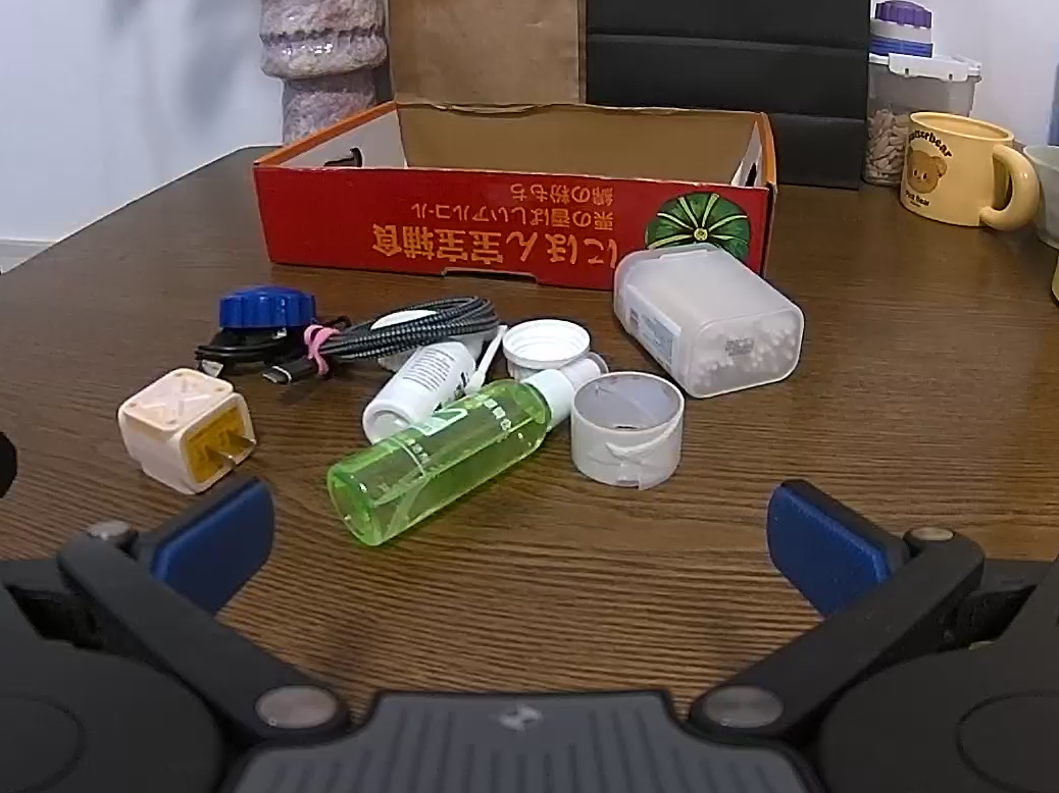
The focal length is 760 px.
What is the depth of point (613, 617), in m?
0.225
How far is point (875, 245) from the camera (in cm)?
51.6
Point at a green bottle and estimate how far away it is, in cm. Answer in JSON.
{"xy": [443, 455], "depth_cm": 26.4}
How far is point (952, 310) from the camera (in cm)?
41.5
